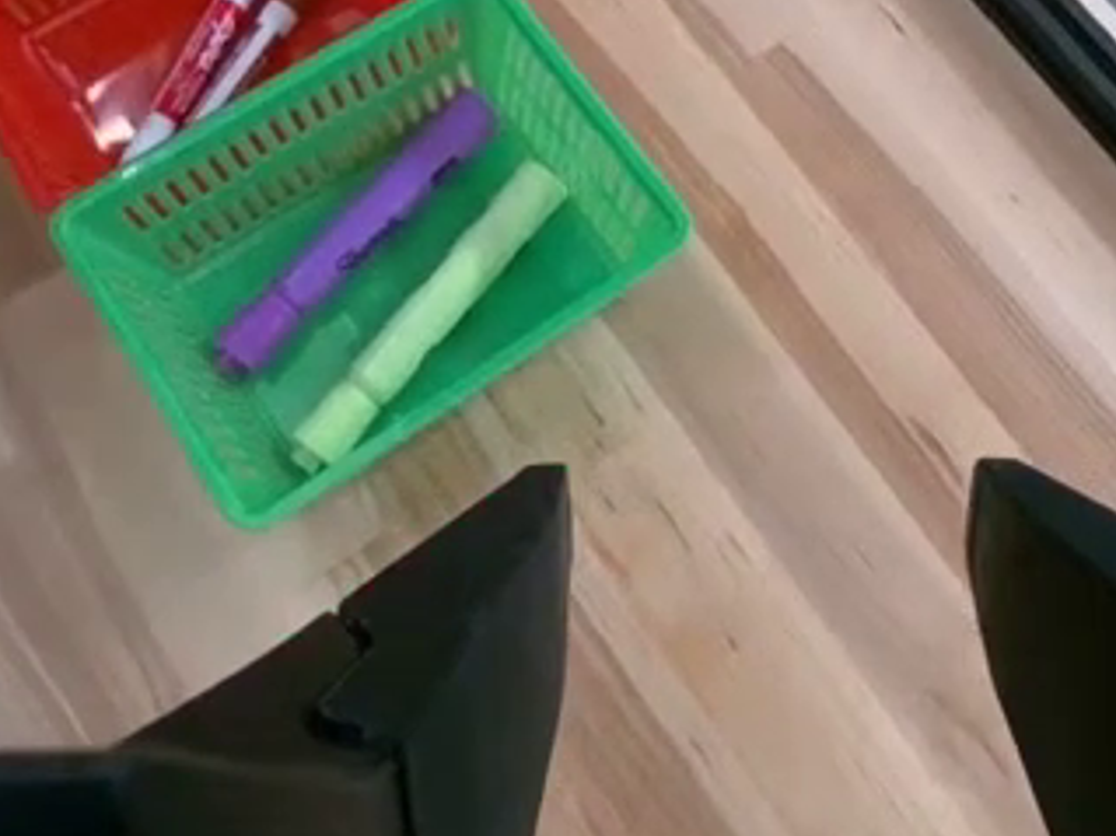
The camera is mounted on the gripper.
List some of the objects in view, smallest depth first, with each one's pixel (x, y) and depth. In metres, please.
1. light green marker: [481, 253]; 0.364 m
2. purple marker: [460, 127]; 0.377 m
3. white marker: [274, 22]; 0.392 m

